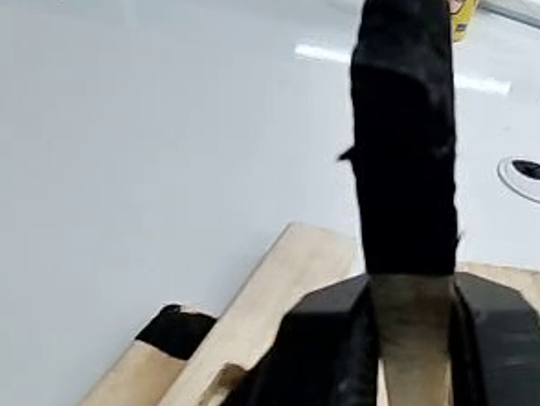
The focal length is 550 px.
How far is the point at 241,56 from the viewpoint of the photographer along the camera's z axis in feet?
1.543

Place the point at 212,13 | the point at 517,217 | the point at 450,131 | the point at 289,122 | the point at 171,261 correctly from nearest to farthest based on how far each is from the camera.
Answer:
the point at 450,131, the point at 171,261, the point at 517,217, the point at 289,122, the point at 212,13

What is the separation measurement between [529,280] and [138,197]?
0.205m

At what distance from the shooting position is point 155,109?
38.6 cm

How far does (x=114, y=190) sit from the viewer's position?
0.316m

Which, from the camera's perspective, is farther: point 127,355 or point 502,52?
point 502,52

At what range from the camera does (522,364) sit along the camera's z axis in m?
0.063

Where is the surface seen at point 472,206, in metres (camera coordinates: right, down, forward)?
(0.129, 0.001, 0.340)

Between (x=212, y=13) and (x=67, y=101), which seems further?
(x=212, y=13)

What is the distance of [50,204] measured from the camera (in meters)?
0.301

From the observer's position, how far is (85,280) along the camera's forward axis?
26.3 cm

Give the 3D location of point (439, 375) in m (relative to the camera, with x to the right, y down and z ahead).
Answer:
(0.028, 0.029, 0.088)

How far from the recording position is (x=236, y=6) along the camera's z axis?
0.555 m

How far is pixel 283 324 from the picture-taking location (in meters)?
0.081

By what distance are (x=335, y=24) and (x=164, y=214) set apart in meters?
0.335

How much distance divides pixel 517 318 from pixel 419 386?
26 millimetres

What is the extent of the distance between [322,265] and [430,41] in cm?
19.6

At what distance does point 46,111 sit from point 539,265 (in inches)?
11.80

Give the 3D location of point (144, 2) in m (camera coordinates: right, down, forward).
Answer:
(-0.099, -0.166, 0.524)

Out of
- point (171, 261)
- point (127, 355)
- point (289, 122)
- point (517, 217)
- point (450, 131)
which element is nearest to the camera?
point (450, 131)

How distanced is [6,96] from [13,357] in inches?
7.63

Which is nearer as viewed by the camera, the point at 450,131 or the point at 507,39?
the point at 450,131

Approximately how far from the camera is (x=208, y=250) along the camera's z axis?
11.23 inches
